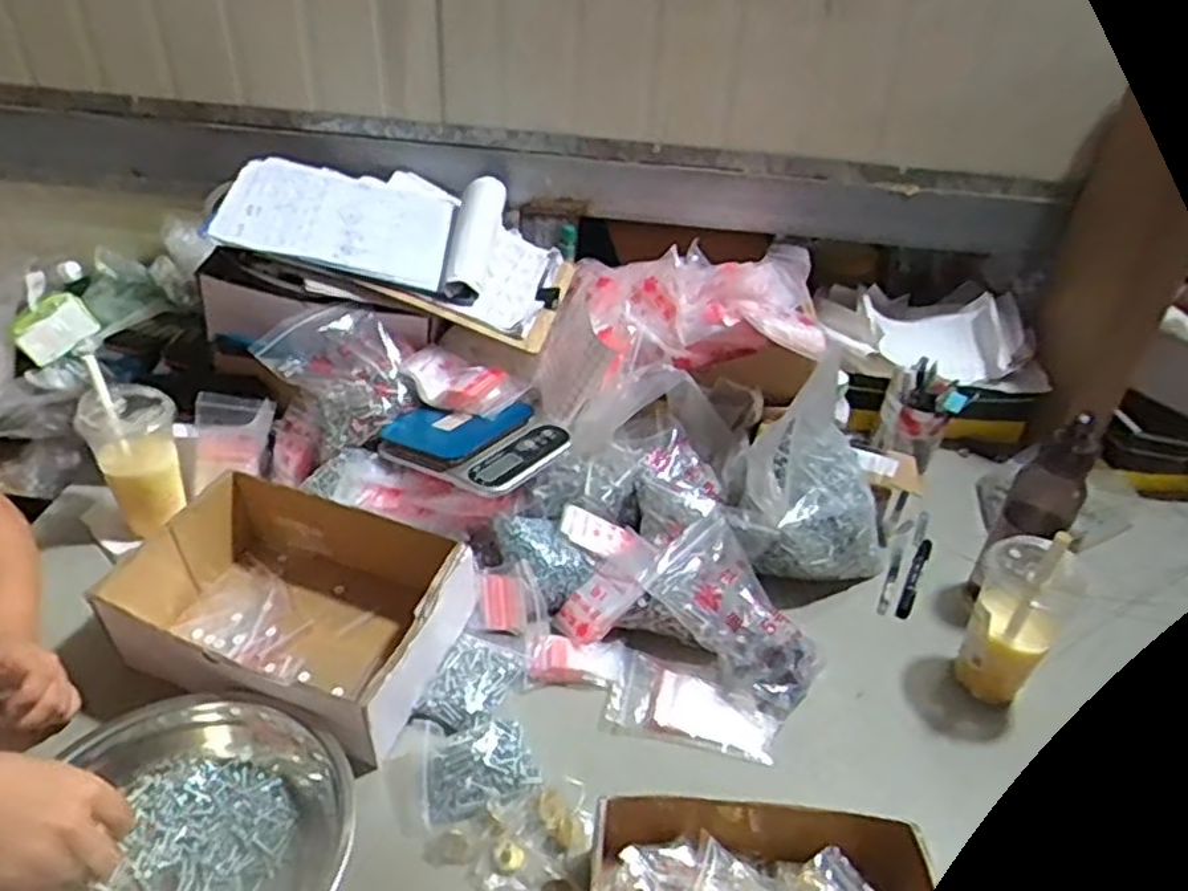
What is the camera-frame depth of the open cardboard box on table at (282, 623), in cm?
79.0
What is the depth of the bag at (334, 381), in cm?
97.0
